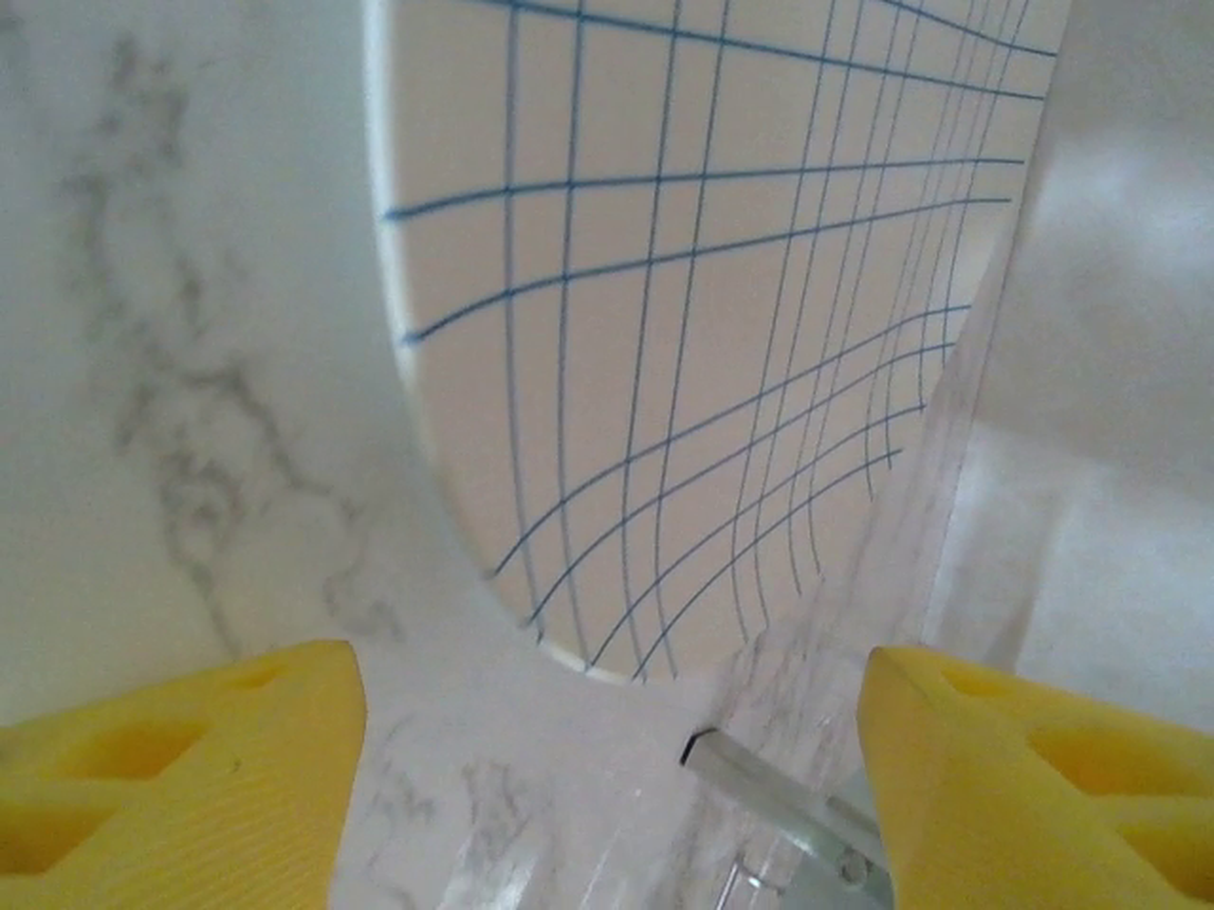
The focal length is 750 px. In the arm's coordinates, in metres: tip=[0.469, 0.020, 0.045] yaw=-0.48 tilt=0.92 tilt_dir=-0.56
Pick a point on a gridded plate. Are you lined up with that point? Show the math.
Gridded plate: at (759, 285)
Where the gripper would land if lowered straight down: (440, 575)
Error right in the picture: about 0.088 m
Error up in the picture: about 0.021 m
Picture right, in the arm's axes = (cos(yaw), sin(yaw)) = (cos(-0.48), sin(-0.48)) = (0.887, -0.462)
Picture up, in the arm's axes = (-sin(yaw), cos(yaw)) = (0.462, 0.887)
Move = error right * picture right + error up * picture up = 0.088 * (0.887, -0.462) + 0.021 * (0.462, 0.887) = (0.088, -0.022) m
Target = tip + move = (0.469, 0.020) + (0.088, -0.022) = (0.557, -0.002) m
Distance to move = sqrt(0.088^2 + (-0.022)^2) = 0.091 m
Lined up (within 0.02 m)? 0.091 >= 0.02, so no
